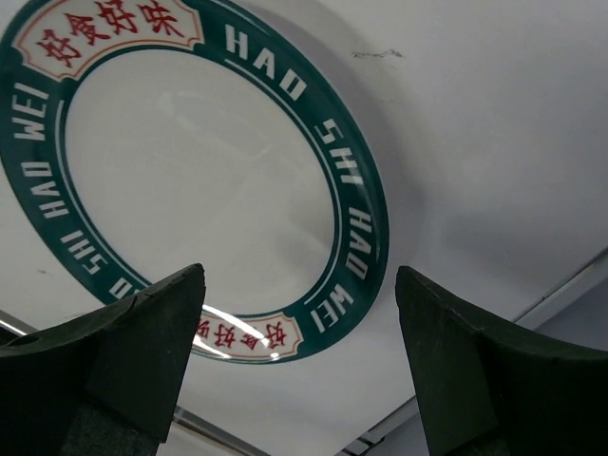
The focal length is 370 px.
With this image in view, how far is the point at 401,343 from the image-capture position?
0.211 m

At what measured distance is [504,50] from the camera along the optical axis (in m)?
0.123

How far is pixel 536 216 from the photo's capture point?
150 mm

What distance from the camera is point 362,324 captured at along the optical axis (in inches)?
8.32

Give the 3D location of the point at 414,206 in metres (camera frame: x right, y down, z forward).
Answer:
(0.045, -0.008, 0.162)

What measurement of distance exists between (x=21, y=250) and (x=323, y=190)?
24.4 centimetres

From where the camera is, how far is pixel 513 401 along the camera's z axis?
6.1 centimetres

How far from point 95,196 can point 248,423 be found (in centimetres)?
22.3

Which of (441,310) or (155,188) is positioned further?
(155,188)

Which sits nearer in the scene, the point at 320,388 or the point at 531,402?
the point at 531,402

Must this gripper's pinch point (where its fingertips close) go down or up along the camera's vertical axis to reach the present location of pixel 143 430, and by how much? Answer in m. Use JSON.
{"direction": "down", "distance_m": 0.035}

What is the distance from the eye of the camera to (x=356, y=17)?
0.427ft

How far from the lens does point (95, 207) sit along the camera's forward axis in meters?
0.212

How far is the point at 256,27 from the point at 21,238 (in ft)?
0.809

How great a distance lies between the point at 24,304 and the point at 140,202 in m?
0.204

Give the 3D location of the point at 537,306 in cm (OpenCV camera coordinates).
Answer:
(10.7, 3.8, 17.5)

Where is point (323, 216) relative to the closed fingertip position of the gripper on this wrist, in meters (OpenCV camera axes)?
(0.011, -0.023, 0.021)

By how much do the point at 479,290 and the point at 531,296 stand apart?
0.077 feet

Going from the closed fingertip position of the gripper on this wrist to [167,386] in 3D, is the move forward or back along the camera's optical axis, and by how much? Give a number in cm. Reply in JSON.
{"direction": "back", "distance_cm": 3.7}

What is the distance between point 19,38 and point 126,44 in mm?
44

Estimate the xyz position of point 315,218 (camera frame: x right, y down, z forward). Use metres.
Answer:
(0.002, -0.003, 0.172)

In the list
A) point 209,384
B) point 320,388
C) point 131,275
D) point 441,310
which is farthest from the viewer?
point 209,384

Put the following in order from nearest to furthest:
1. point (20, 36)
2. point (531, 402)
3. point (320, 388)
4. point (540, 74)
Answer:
point (531, 402), point (540, 74), point (20, 36), point (320, 388)

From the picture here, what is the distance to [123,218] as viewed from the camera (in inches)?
8.29

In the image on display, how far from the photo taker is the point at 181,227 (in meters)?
0.201

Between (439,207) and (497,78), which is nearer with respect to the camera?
(497,78)

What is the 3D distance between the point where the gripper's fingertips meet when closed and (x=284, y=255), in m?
0.041
